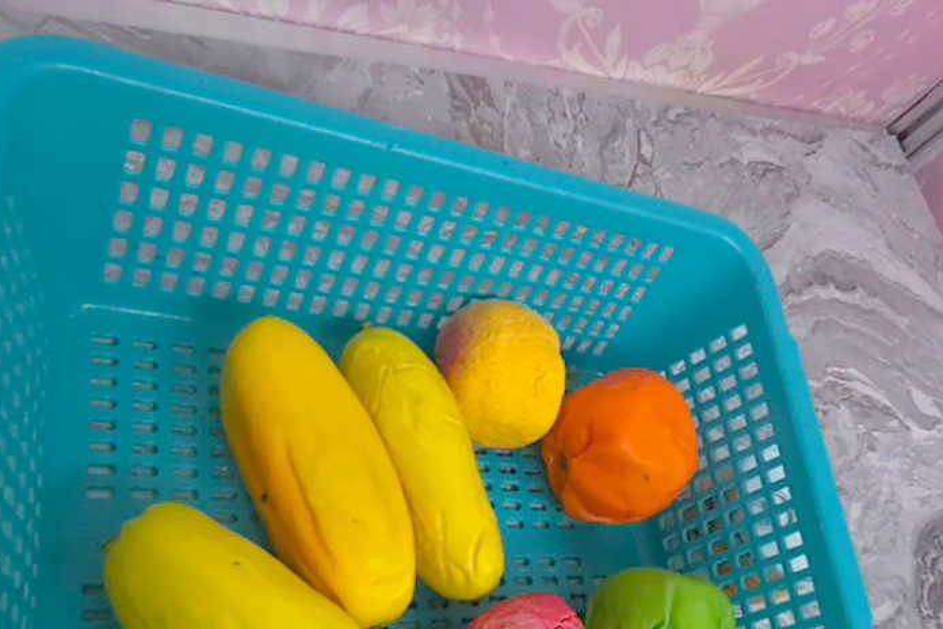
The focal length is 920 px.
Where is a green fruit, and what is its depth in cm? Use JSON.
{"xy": [664, 628], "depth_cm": 40.1}
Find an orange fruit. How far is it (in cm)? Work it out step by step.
Pixel: (619, 448)
Edges: (550, 478), (694, 420)
Size in the image = sqrt((694 - 550)^2 + (478 - 420)^2) = 155 px
Actual size ≈ 7.5 cm
Distance from the camera = focal length * actual size / size in the image = 920 * 7.5 / 155 = 44.5 cm
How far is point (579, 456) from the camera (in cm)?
43.7
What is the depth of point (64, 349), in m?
0.37
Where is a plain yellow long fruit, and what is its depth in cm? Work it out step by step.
Pixel: (394, 380)
Edges: (378, 328), (478, 598)
Size in the image = sqrt((478 - 378)^2 + (598 - 328)^2) = 288 px
Actual size ≈ 12.0 cm
Distance from the camera = focal length * actual size / size in the image = 920 * 12.0 / 288 = 38.3 cm
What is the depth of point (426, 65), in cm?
55.9
